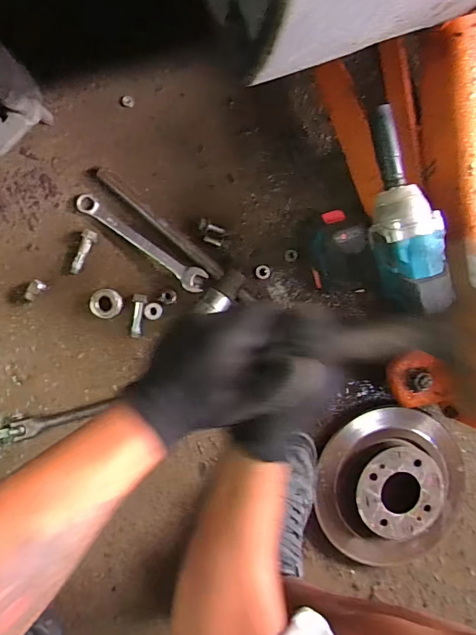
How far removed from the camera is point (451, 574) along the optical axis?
67.8 centimetres

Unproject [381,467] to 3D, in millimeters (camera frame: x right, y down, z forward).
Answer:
(209, 218, 607)

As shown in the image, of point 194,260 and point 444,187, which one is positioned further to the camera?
point 194,260

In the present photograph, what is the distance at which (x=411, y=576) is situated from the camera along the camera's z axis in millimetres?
667

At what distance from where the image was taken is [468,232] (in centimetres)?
46.4

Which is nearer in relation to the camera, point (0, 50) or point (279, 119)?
point (0, 50)

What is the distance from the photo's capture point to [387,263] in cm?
42.3

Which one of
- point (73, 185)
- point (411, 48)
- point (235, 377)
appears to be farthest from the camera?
point (73, 185)

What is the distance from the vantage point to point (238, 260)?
1.960 ft

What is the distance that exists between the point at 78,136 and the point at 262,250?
0.297 m

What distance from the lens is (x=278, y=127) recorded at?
1.993 feet

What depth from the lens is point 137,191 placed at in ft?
1.913

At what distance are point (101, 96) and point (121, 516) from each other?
589mm

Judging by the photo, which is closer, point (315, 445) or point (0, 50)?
point (0, 50)

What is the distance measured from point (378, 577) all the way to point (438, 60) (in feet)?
2.324

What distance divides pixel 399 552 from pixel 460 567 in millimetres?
131

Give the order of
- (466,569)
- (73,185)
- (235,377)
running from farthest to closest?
(466,569) > (73,185) > (235,377)

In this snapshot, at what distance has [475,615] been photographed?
0.682 metres

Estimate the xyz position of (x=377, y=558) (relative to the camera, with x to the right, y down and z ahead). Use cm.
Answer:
(20.9, 36.3, 62.6)

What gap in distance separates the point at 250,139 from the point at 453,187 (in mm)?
286

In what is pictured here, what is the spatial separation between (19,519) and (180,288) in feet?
1.253

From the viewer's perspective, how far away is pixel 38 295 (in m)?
0.561

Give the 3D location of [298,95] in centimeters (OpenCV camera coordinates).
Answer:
(8.8, -32.6, 61.1)
